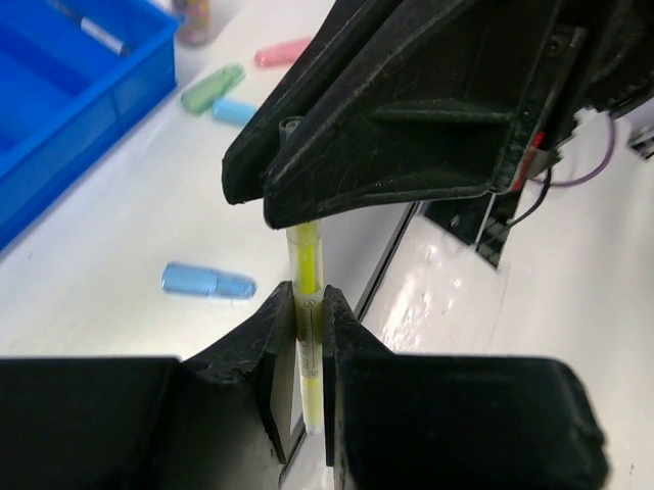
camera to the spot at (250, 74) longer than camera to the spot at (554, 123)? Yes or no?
Yes
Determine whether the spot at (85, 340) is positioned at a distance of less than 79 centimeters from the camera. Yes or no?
Yes
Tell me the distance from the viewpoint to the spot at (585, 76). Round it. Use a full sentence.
Relative to the camera, the spot at (585, 76) sits at a depth of 11 centimeters.
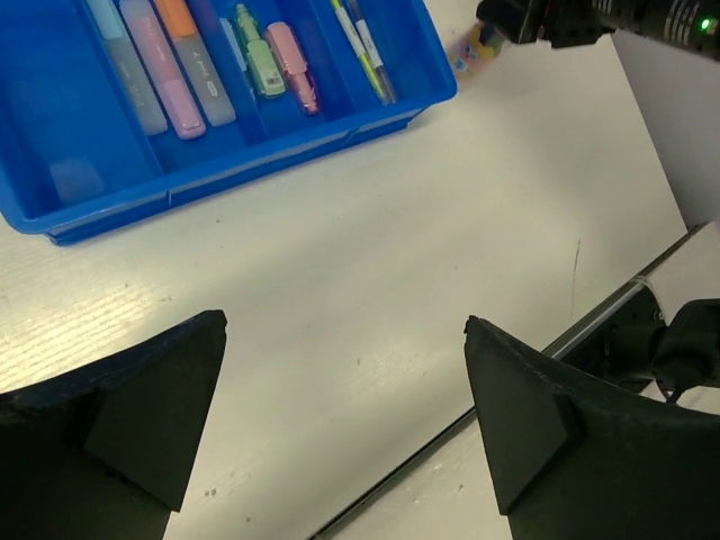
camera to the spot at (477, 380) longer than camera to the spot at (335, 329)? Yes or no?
No
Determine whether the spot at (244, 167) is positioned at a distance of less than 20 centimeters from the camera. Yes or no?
No
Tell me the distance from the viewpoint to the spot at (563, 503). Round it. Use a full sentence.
Relative to the camera, the spot at (563, 503) sits at a depth of 8 centimeters.
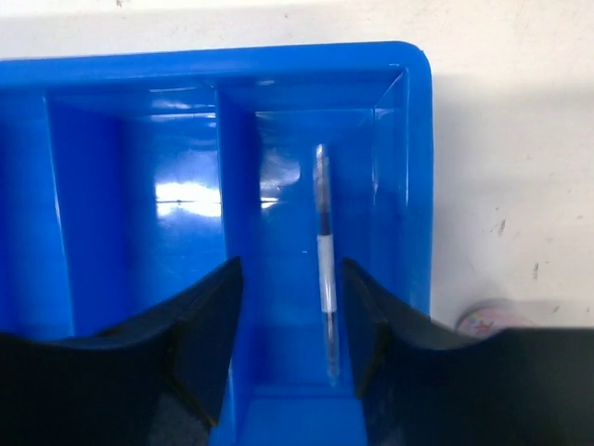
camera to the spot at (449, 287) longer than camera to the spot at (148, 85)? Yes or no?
Yes
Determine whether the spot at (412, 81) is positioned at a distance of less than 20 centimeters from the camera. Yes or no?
Yes
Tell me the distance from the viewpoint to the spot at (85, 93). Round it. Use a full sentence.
Relative to the camera, the spot at (85, 93) sits at a depth of 17 centimeters.
